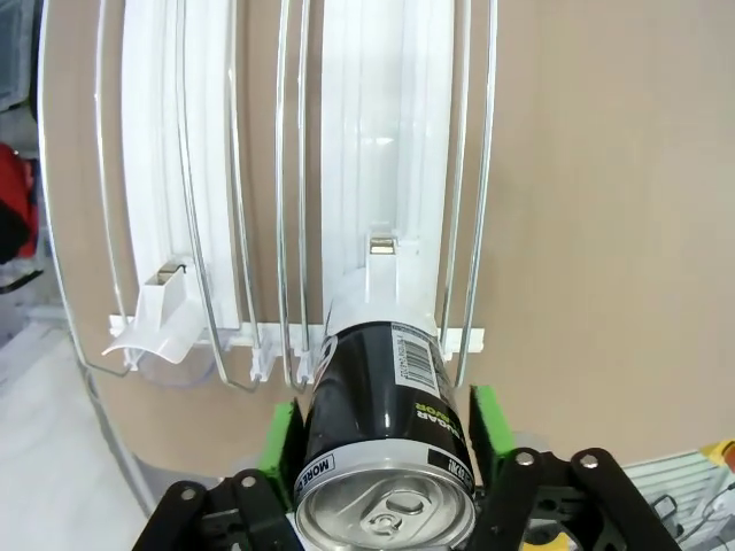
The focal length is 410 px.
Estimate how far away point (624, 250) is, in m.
0.23
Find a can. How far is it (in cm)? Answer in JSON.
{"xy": [386, 481], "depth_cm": 10.1}
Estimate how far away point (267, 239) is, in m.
0.23
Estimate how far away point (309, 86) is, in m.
0.19
